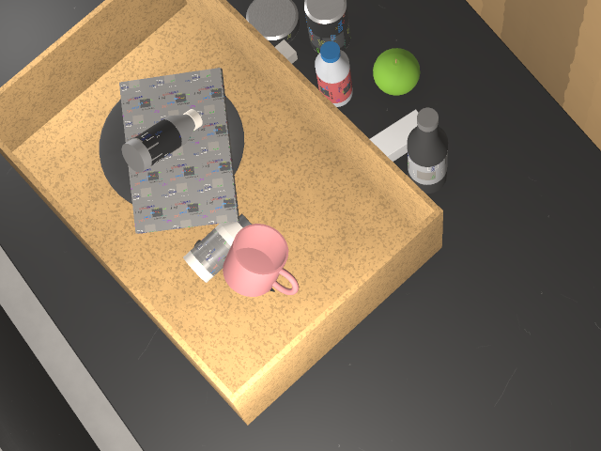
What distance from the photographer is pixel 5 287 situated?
305.8 centimetres

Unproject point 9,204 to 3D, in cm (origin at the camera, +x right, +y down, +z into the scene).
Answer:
(-46.2, -3.4, 219.3)

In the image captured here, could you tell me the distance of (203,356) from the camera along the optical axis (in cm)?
208.3

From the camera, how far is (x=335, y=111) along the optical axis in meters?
2.011

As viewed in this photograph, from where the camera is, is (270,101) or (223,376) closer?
(223,376)

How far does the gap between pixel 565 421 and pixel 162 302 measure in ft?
2.066

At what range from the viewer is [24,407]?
2262mm

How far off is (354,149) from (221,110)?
21.0cm

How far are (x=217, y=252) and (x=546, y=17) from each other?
2.068 feet

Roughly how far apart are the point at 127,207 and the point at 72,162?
12.1 cm

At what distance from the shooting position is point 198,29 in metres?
2.259

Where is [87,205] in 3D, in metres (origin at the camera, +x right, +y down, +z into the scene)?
(-0.336, -0.032, 2.177)

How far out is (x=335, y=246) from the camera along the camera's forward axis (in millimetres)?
2120

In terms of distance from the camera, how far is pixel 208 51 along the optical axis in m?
2.245

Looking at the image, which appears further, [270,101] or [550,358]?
[270,101]

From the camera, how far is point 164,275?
6.986 ft
